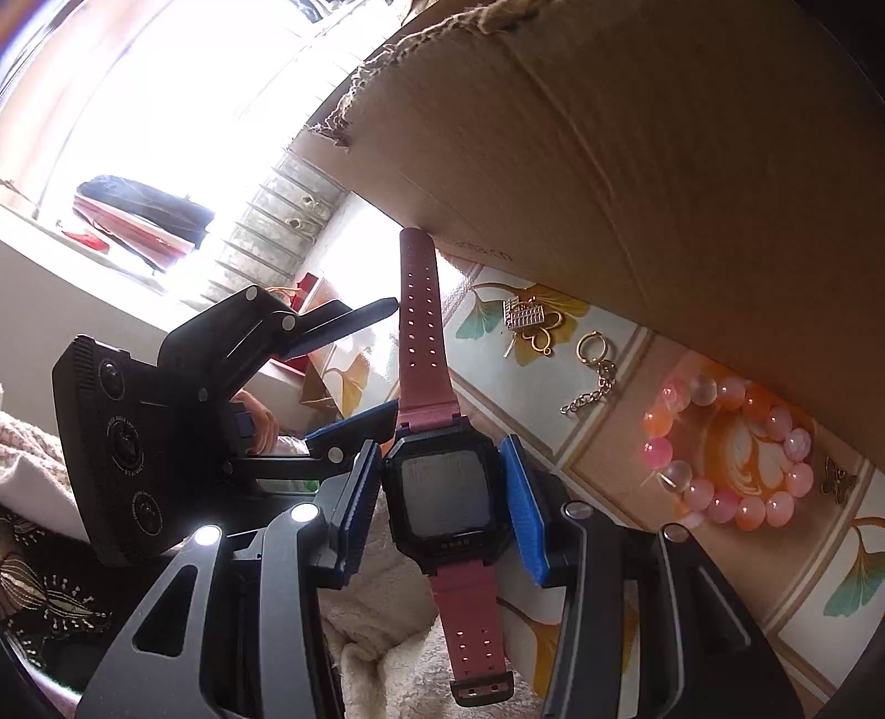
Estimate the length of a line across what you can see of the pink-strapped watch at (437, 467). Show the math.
True size ≈ 4.4 cm
Edges: (383, 477), (499, 457)
Size in pixels = √((499 − 383)² + (477 − 457)²) = 118 px
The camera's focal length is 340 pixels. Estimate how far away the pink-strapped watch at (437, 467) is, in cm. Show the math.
Distance from the camera = focal length × true size ÷ size in pixels = 340 × 4.4 ÷ 118 = 12.7 cm
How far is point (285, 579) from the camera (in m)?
0.057
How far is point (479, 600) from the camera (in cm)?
10.9
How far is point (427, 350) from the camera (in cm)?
15.7
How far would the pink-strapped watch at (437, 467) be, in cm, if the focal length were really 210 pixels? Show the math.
Distance from the camera = focal length × true size ÷ size in pixels = 210 × 4.4 ÷ 118 = 7.8 cm
